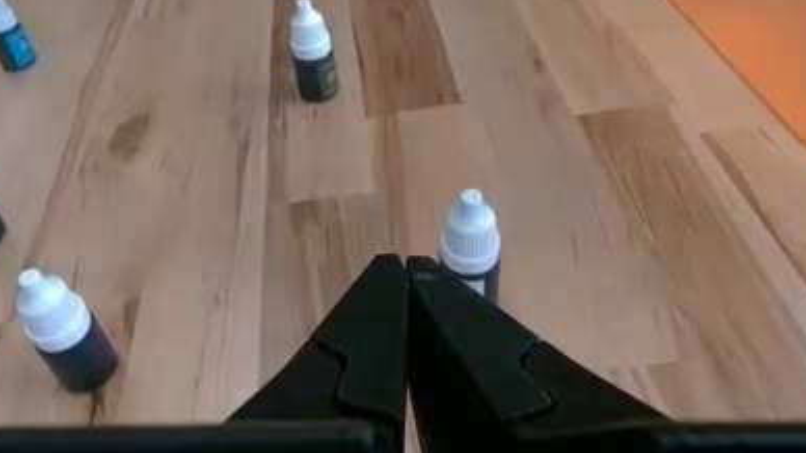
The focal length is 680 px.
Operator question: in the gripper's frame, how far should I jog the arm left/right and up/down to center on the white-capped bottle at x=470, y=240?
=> right by 1.1 inches, down by 1.3 inches
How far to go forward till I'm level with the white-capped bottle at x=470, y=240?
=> 3.2 inches
